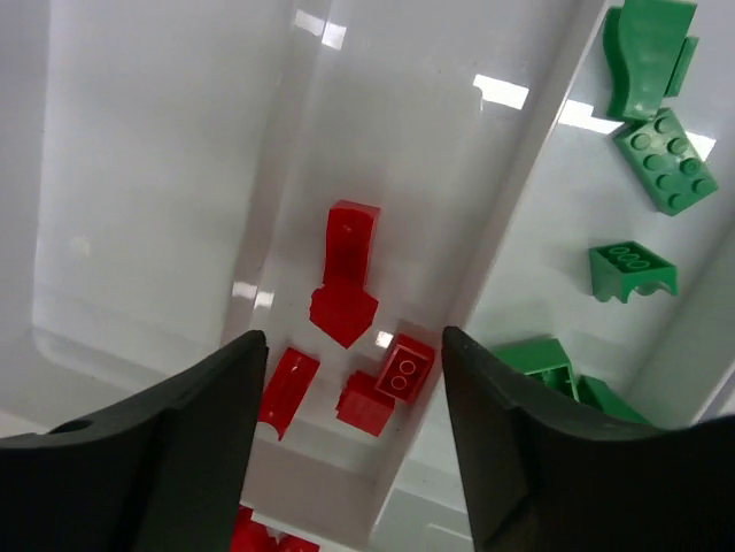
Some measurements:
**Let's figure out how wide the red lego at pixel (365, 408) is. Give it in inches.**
0.9in

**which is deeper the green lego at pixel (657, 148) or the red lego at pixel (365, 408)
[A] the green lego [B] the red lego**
B

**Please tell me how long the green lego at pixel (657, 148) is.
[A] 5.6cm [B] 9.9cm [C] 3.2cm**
C

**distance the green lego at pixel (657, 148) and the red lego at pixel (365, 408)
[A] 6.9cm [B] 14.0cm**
B

